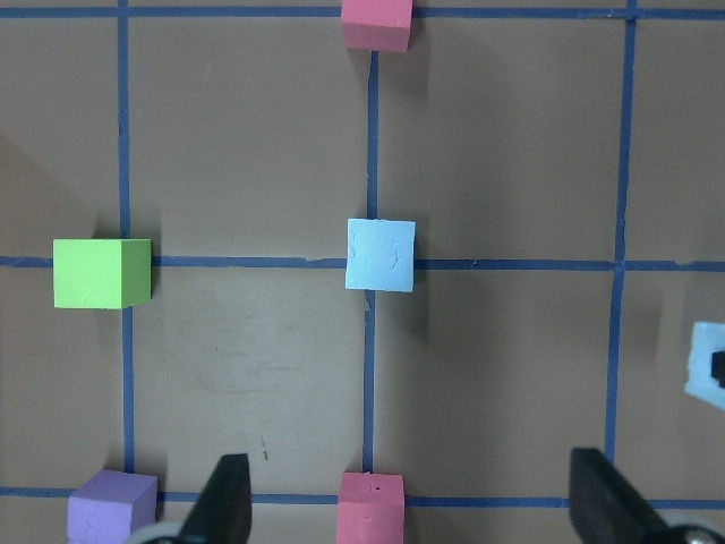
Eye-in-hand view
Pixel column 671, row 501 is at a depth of 20.6 inches.
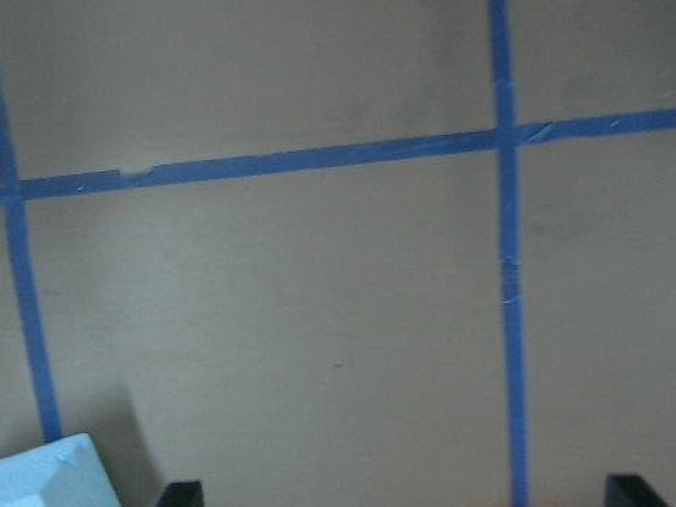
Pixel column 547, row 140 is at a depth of 12.9 inches.
